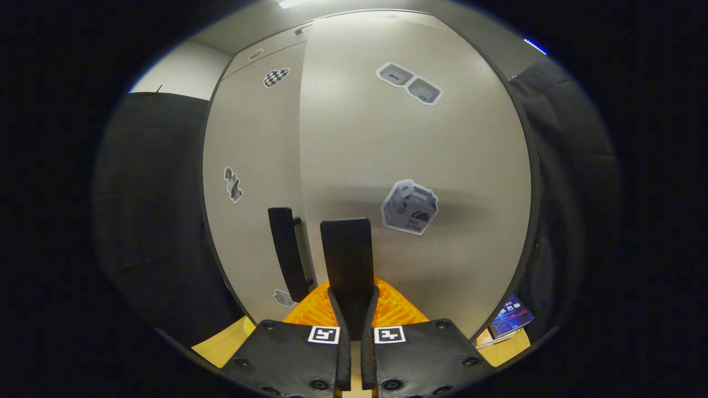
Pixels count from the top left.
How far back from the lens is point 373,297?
Its depth is about 11.0 centimetres.
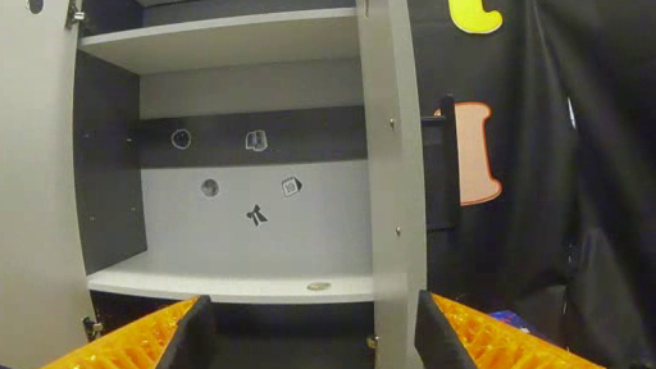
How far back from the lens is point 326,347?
Its depth is about 74.9 centimetres.
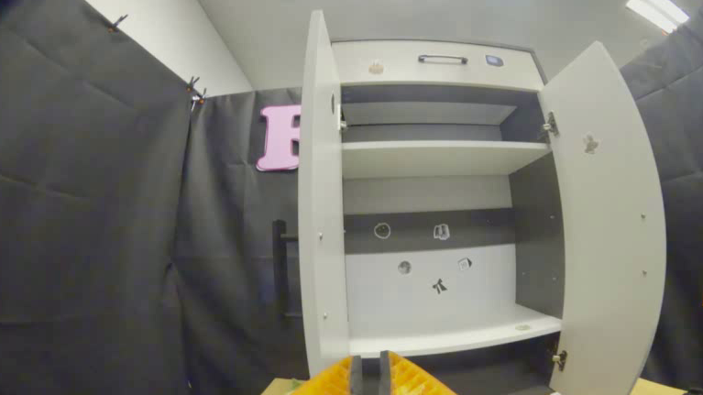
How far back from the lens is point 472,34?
Its depth is about 207.4 centimetres.
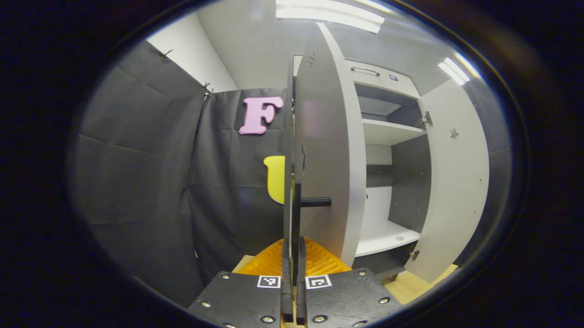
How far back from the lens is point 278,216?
Its depth is about 85.1 centimetres.
